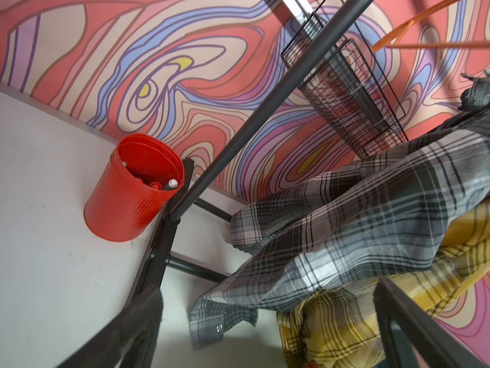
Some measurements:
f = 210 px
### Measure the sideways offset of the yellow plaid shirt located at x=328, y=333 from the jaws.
right by 0.12 metres

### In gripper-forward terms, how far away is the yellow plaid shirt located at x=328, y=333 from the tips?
0.15 metres

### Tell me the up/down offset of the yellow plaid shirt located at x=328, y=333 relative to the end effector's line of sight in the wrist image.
down by 0.31 metres

